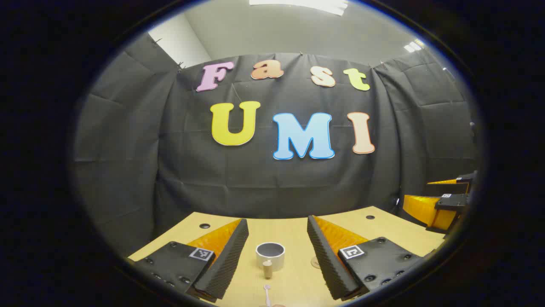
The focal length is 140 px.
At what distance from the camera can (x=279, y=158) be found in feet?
2.17

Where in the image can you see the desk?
(383, 226)

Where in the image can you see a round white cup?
(270, 254)

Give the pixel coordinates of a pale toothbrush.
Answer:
(267,299)

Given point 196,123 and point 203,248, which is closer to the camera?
point 203,248

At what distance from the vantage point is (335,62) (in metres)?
0.66

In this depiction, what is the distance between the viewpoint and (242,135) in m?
0.67

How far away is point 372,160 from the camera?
65.6cm

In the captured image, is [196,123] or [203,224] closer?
[203,224]

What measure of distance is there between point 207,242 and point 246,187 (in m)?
0.61

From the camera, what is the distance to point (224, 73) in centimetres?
66.8

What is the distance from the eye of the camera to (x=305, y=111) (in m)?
0.66

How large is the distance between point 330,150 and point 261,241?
575 millimetres

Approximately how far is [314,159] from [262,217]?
0.44 meters

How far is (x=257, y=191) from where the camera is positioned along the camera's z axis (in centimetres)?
66.7

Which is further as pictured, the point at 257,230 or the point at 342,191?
the point at 342,191

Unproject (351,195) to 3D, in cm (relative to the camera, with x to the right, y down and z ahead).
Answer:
(44.9, 24.4, 66.3)

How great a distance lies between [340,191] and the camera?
2.175 ft

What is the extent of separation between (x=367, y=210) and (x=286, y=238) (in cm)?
49.6

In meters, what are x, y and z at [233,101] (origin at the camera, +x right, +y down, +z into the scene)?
(-0.224, -0.352, 0.670)
